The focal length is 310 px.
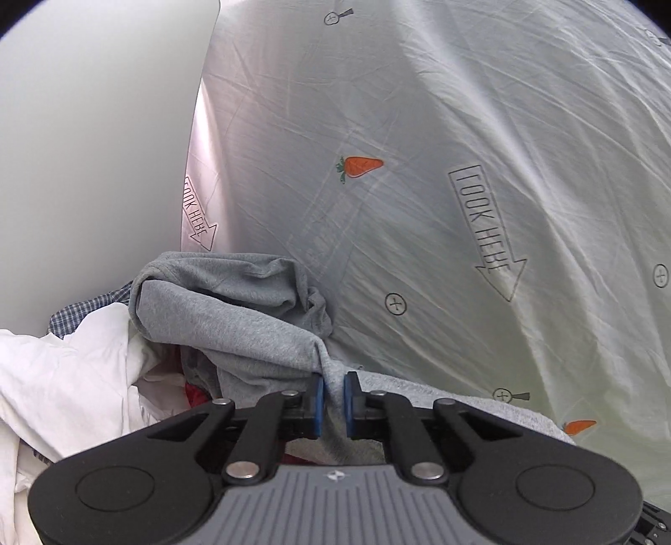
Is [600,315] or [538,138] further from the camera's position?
[600,315]

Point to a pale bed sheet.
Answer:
[420, 168]

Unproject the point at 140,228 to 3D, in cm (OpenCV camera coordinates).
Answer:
(-32.5, -12.9, 44.2)

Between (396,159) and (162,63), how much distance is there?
380 millimetres

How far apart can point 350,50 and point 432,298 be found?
1.052 ft

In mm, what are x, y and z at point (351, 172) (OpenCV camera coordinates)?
(20, -161, 352)

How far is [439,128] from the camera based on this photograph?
0.274m

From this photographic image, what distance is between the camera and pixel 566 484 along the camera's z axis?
0.146 ft

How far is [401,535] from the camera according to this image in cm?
4.2

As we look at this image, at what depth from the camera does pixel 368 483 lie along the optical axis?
0.187ft

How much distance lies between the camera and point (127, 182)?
377mm

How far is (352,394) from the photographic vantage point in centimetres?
11.1

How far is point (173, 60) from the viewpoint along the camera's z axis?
0.317 metres

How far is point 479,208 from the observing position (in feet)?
0.946

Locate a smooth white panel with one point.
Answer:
(84, 147)

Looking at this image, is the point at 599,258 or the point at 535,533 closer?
the point at 535,533

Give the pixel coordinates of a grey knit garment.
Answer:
[235,319]

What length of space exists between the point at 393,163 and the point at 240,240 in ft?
0.929

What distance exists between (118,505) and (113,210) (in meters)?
0.488
